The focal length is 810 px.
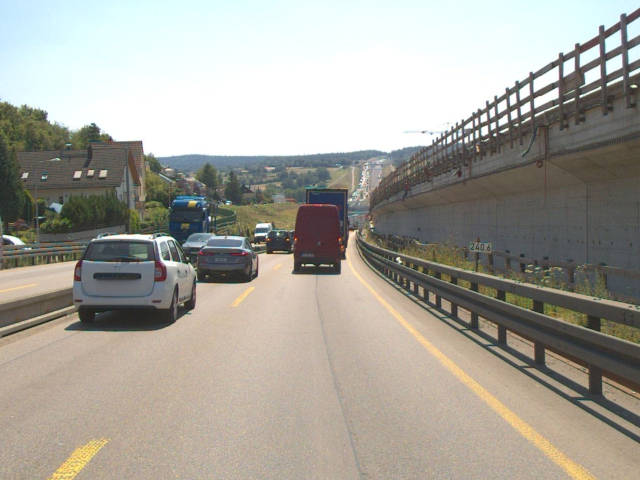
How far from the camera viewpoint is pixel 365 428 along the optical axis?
258 inches

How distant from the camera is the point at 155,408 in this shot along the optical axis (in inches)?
287

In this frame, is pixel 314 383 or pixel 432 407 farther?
pixel 314 383

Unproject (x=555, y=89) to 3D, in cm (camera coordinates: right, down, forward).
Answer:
(577, -351, 1978)

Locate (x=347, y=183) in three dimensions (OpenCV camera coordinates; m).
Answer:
(1.65, -3.29, 49.34)

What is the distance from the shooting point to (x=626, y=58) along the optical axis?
50.1ft

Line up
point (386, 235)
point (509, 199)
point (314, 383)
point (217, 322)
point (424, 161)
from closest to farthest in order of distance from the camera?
point (314, 383) < point (217, 322) < point (509, 199) < point (424, 161) < point (386, 235)

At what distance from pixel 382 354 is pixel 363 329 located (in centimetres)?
292

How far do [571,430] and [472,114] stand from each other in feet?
76.7

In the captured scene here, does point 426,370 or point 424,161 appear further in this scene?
point 424,161

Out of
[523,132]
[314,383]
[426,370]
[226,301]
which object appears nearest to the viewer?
[314,383]

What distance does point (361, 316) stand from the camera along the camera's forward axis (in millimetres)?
15894

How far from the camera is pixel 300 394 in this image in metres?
8.06

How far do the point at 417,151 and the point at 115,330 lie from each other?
33576mm

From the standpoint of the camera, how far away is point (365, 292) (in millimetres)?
22446

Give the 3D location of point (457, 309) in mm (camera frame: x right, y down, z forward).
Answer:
(2783, 1340, 16377)

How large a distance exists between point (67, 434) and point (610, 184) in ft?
52.7

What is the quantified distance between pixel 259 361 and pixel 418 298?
36.3ft

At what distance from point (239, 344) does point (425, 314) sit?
19.3ft

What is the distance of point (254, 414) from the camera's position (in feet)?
23.3

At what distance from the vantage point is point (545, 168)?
21.9 metres

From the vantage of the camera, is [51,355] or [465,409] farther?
[51,355]

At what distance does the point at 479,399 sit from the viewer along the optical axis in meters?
8.00
